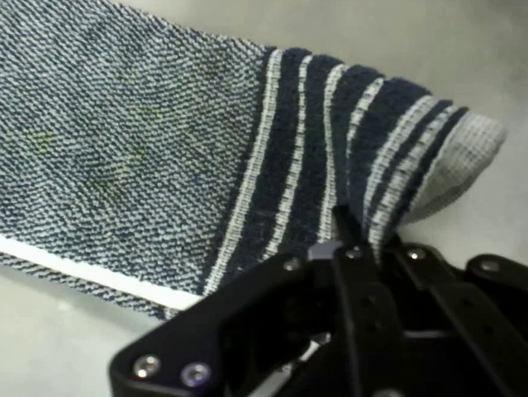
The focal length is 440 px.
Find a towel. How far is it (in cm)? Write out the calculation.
Pixel: (136, 150)
Edge pixels: (129, 306), (207, 33)
Size in the image = sqrt((207 - 129)**2 + (306 - 33)**2) = 284 px
Real size ~ 14.2 cm
Depth = focal length * real size / size in the image = 440 * 14.2 / 284 = 22.0 cm
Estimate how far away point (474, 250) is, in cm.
25.1
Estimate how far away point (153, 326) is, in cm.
23.5
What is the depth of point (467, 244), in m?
0.250
